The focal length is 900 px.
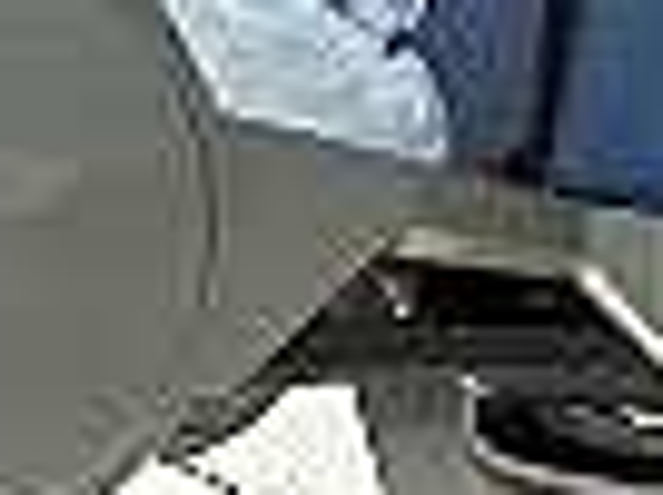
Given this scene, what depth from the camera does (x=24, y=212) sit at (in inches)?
8.02

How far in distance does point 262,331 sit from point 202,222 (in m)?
0.038

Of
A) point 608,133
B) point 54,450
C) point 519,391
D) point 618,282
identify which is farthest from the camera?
point 608,133

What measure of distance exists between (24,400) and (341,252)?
98mm

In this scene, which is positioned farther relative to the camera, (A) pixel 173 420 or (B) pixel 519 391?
(B) pixel 519 391

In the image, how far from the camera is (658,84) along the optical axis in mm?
555

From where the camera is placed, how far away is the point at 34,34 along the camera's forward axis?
203mm

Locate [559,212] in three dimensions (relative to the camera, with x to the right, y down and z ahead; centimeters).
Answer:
(9.0, -1.4, 34.9)

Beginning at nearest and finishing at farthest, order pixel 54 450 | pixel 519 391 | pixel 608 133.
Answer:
pixel 54 450 < pixel 519 391 < pixel 608 133

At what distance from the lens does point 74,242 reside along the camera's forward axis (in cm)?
21.0

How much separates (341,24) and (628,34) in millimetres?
223

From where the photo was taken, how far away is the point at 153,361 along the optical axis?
0.734 feet

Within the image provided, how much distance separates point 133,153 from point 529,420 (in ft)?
1.343

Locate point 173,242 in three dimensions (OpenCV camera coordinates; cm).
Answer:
(-3.6, -0.1, 22.3)

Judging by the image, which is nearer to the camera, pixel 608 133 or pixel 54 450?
pixel 54 450

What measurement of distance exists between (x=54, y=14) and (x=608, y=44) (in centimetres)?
46.6

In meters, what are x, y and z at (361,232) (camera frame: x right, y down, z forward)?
(0.010, -0.004, 0.277)

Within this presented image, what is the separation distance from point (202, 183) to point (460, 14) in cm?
48.0

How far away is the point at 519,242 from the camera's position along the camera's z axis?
34.2 centimetres

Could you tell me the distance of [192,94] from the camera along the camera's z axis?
0.740 feet

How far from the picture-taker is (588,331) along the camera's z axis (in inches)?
15.07

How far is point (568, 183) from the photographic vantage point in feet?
1.965

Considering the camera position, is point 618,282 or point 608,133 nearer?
point 618,282
